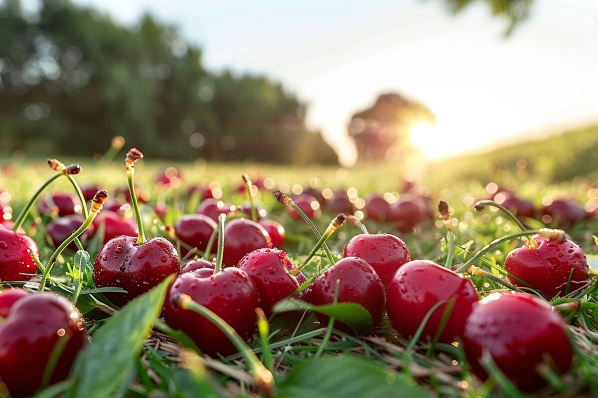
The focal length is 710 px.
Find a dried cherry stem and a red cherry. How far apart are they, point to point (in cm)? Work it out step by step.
Dried cherry stem: pixel (233, 337), depth ~ 15.5 cm
Red cherry: pixel (517, 338), depth ~ 16.1 cm
Difference in the image plane ~ 6.4 cm
Depth difference = 16.1 - 15.5 = 0.6 cm
Straight-line distance = sqrt(difference in the image plane**2 + depth difference**2) = sqrt(6.4**2 + 0.6**2) = 6.4 cm
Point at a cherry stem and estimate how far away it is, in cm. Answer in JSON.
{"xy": [74, 235], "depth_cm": 19.8}
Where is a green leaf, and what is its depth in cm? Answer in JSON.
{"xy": [331, 310], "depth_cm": 17.8}
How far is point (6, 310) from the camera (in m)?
0.167
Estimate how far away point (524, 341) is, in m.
0.160
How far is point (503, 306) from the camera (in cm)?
16.6
